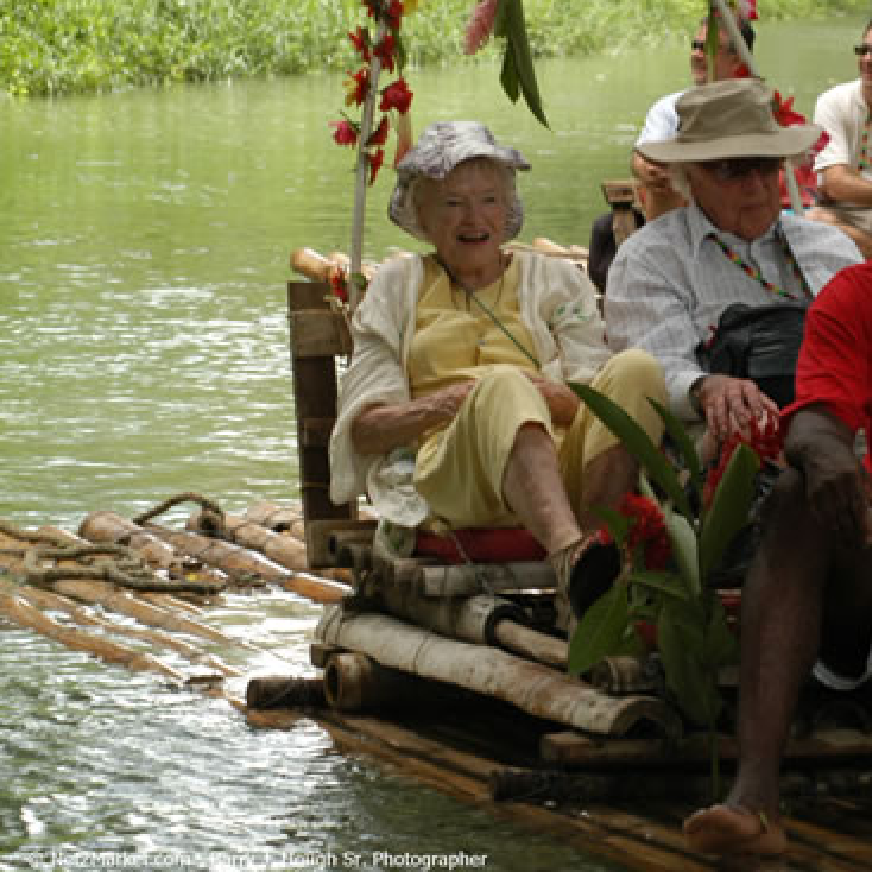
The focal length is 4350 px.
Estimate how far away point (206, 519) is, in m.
11.290
